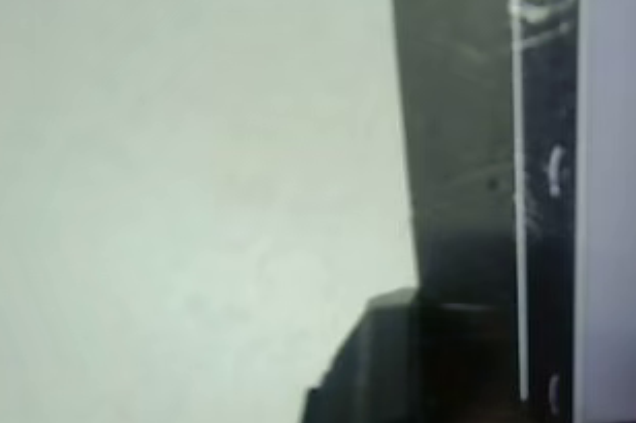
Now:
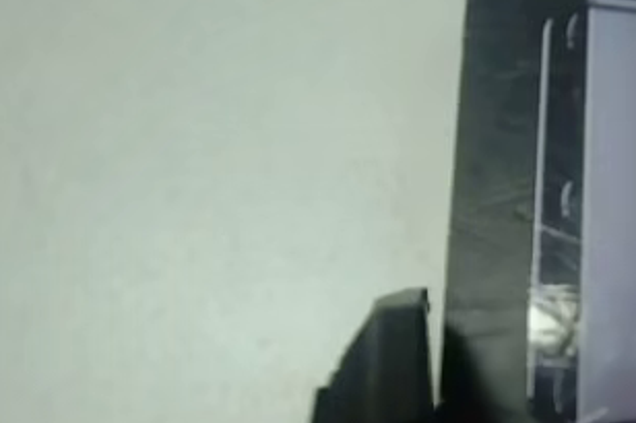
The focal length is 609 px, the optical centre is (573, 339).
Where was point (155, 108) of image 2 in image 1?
out of view
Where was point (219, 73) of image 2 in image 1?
out of view
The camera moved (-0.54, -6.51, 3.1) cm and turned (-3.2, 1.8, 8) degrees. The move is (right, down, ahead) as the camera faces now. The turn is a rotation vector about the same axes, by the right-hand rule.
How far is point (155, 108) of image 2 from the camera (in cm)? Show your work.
In image 1: out of view, so can't triangulate
Depth by eye ≈ 12.6 cm
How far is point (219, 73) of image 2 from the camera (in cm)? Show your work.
In image 1: out of view, so can't triangulate
Depth by eye ≈ 12.9 cm
